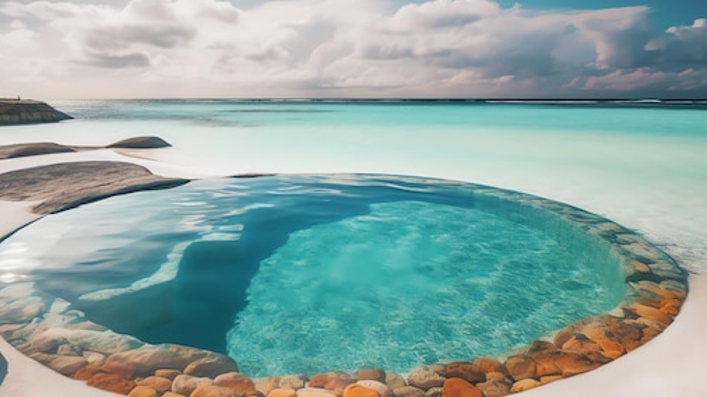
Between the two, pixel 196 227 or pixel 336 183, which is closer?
pixel 196 227

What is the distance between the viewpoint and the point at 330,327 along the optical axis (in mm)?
5026

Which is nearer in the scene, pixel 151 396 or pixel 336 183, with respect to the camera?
pixel 151 396

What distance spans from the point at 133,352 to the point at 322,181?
9.46 m

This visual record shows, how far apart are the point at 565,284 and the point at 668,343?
2.13 meters

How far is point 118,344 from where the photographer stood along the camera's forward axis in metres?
4.01

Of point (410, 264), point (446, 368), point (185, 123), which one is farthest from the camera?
point (185, 123)

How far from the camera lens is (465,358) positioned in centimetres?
430

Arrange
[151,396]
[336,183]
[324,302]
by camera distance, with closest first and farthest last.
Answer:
1. [151,396]
2. [324,302]
3. [336,183]

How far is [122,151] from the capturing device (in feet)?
61.5

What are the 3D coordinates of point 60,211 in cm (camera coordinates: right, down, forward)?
(-623, 28, 834)

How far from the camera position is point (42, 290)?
16.8 feet

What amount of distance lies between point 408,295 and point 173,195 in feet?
23.5

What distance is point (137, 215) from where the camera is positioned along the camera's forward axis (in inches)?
331

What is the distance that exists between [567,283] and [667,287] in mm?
1189

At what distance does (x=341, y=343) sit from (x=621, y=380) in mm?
2662

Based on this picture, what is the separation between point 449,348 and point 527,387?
1.12 metres

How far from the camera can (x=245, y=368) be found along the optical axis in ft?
13.7

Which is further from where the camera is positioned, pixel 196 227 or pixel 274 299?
pixel 196 227

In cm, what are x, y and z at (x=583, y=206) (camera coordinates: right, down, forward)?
(583, 20, 1051)

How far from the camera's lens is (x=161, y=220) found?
824 centimetres

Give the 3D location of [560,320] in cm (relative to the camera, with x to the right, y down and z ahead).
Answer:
(257, 152, 513)

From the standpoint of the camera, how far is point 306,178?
1339 centimetres
